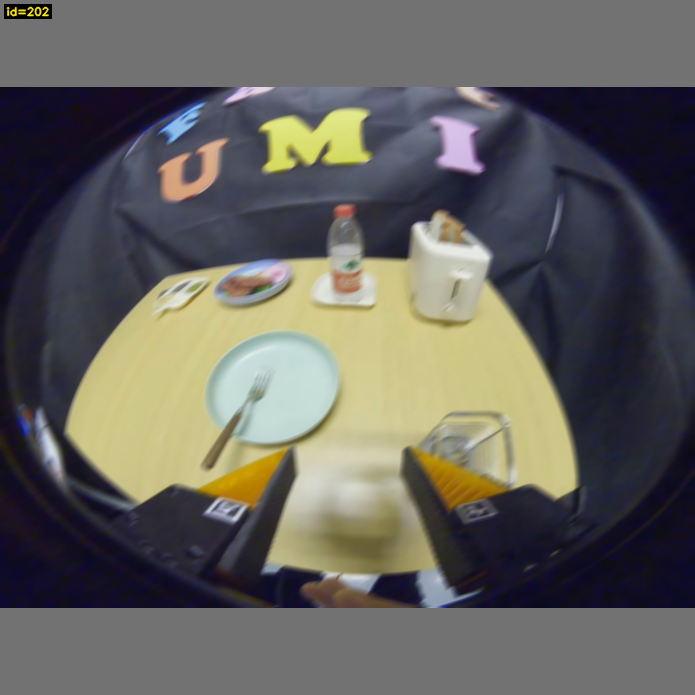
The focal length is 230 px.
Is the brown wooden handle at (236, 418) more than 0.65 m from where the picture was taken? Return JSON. {"value": false}
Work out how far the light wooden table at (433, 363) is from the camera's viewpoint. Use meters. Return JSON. {"value_m": 0.364}
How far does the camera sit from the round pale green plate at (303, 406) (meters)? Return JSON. {"value_m": 0.313}
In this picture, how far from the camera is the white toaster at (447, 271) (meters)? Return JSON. {"value_m": 0.343}
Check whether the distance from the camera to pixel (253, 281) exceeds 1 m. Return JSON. {"value": false}
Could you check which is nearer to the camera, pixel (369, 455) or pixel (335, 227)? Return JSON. {"value": "pixel (369, 455)"}
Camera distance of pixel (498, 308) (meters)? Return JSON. {"value_m": 0.462}
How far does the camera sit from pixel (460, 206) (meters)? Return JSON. {"value_m": 0.577}
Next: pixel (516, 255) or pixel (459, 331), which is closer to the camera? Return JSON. {"value": "pixel (459, 331)"}
